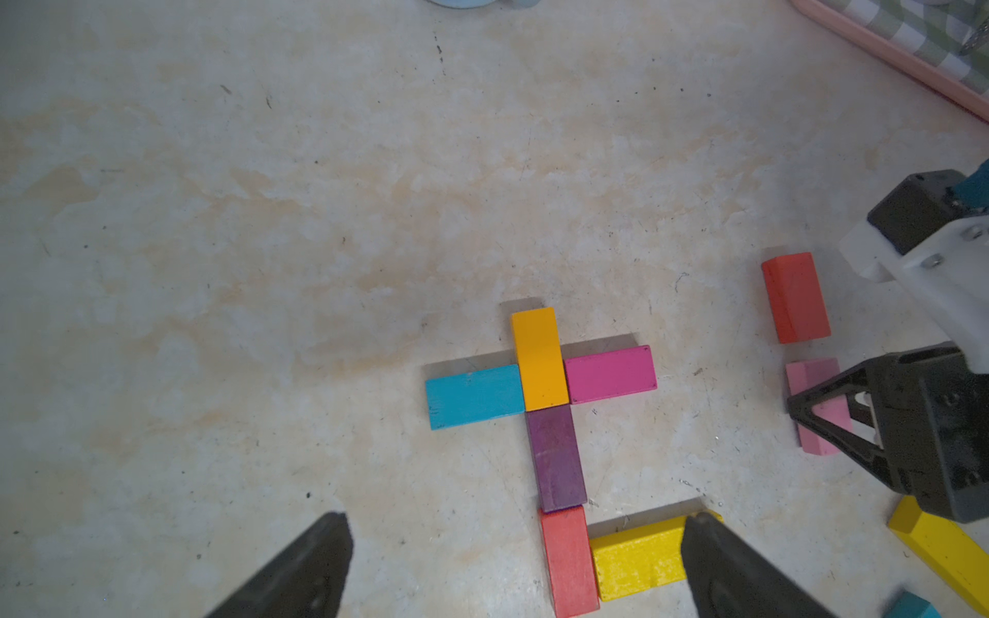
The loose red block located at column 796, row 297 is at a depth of 0.25 metres.
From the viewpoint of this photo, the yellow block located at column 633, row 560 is 0.21 metres away.
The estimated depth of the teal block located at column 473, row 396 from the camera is 0.22 metres.
